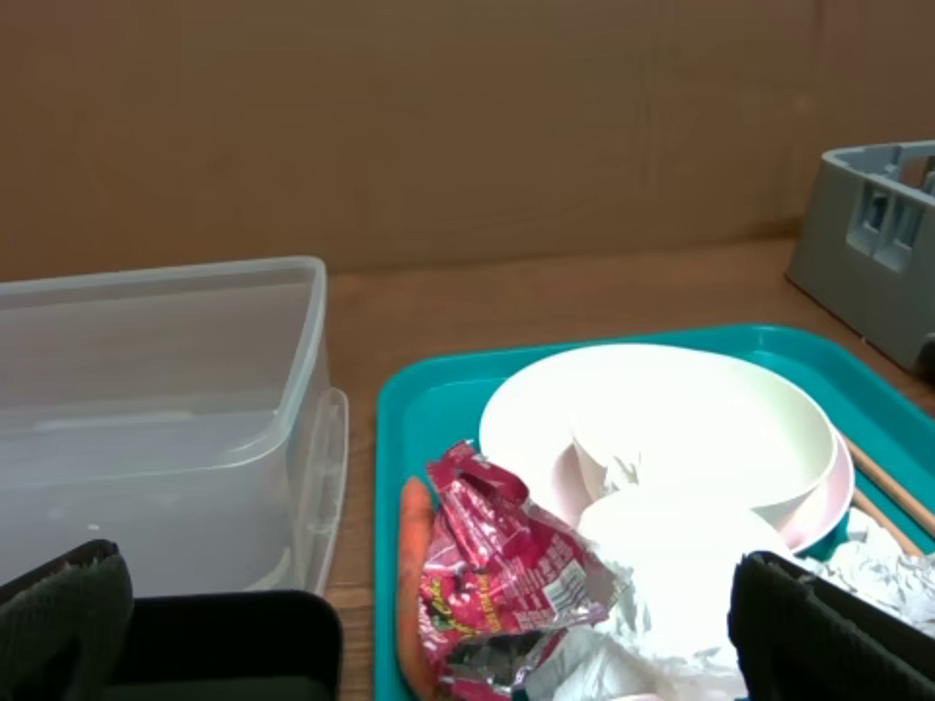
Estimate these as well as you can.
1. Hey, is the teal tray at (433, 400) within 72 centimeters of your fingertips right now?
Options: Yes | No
Yes
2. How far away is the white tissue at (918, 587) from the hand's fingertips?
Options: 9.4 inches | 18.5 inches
9.4 inches
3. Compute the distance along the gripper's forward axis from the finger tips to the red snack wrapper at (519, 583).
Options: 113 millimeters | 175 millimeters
113 millimeters
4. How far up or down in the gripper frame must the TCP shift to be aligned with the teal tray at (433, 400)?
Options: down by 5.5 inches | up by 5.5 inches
down by 5.5 inches
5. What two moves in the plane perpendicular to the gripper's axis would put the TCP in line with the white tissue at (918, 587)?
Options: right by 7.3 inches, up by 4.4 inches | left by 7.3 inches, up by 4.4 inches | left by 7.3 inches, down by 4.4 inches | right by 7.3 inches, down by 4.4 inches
right by 7.3 inches, down by 4.4 inches
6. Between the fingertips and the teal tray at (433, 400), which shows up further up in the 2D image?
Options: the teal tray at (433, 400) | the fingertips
the teal tray at (433, 400)
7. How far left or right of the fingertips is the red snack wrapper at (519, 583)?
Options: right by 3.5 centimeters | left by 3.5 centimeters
right by 3.5 centimeters
